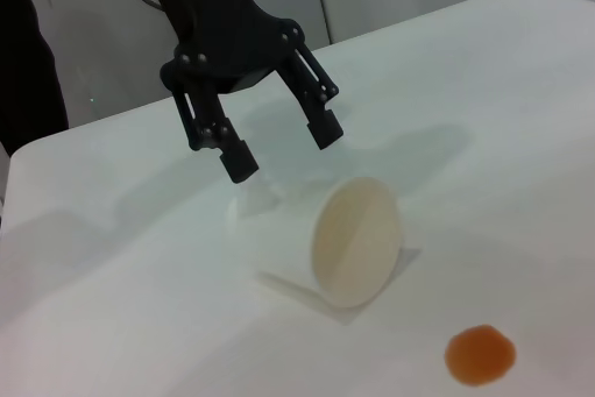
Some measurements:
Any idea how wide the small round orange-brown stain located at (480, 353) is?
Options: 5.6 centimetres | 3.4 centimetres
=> 3.4 centimetres
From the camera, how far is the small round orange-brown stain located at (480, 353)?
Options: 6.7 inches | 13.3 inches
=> 13.3 inches
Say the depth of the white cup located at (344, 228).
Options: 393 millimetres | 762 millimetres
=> 393 millimetres
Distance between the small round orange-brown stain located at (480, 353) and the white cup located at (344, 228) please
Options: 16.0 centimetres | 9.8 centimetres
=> 9.8 centimetres
